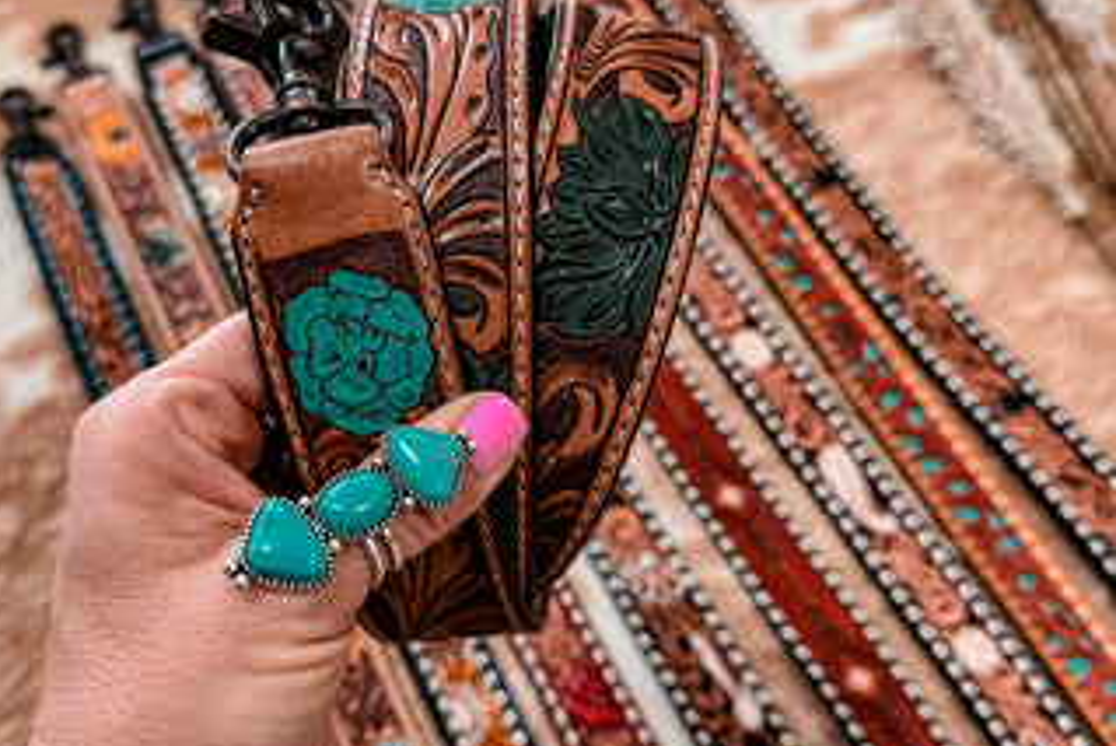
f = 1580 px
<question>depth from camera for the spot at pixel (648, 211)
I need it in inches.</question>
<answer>12.8 in</answer>
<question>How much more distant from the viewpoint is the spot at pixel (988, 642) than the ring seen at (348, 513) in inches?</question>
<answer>6.0 in</answer>
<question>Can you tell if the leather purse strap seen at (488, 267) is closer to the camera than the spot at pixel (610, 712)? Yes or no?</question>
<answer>yes</answer>
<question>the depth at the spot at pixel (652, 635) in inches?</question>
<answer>17.7 in</answer>
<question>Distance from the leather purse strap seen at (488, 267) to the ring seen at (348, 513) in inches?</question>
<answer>2.6 in</answer>
